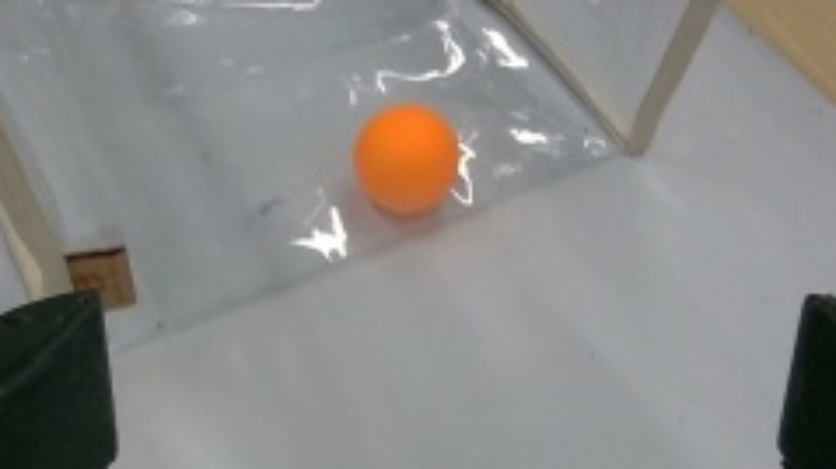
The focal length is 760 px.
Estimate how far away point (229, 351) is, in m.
0.263
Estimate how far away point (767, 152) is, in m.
0.335
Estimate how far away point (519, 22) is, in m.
0.362
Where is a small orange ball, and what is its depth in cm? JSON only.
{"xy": [407, 138], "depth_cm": 27.7}
